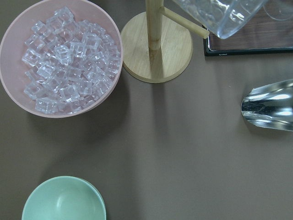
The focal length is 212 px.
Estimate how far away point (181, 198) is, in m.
0.39
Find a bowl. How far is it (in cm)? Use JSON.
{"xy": [63, 202], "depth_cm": 39.6}
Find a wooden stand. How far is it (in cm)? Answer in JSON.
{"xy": [157, 50], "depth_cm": 42.1}
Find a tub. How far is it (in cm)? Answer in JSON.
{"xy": [13, 87], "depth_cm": 34.3}
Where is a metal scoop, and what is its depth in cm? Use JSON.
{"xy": [269, 106], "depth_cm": 38.7}
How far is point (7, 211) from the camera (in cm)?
39.9
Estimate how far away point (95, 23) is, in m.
0.38
